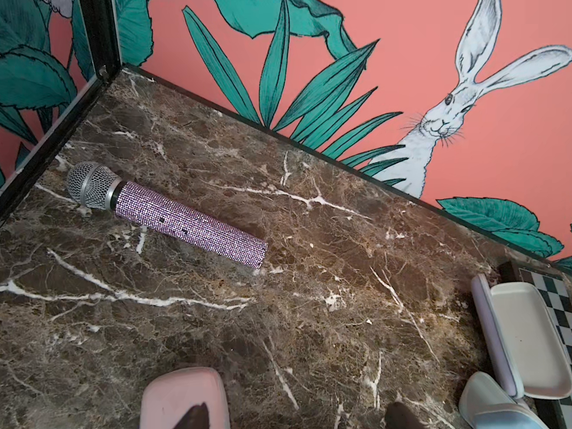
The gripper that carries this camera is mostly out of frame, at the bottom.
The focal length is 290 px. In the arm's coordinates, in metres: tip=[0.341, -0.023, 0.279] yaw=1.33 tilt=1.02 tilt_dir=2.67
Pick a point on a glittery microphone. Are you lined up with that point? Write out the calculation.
Glittery microphone: pixel (98, 189)
Where the gripper would land if it went straight down: (204, 422)
Gap right in the image ≈ -0.151 m
Gap up in the image ≈ 0.214 m
Image right, in the arm's axes = (cos(yaw), sin(yaw)) = (cos(1.33), sin(1.33)) = (0.238, 0.971)
Image up, in the arm's axes = (-sin(yaw), cos(yaw)) = (-0.971, 0.238)
Move = gap right × image right + gap up × image up = -0.151 × (0.238, 0.971) + 0.214 × (-0.971, 0.238) = (-0.244, -0.096) m
Goal = tip + move = (0.341, -0.023) + (-0.244, -0.096) = (0.097, -0.119) m
Distance to move = √((-0.244)² + (-0.096)²) = 0.262 m
Lined up (within 0.02 m)? 0.262 ≥ 0.02, so no
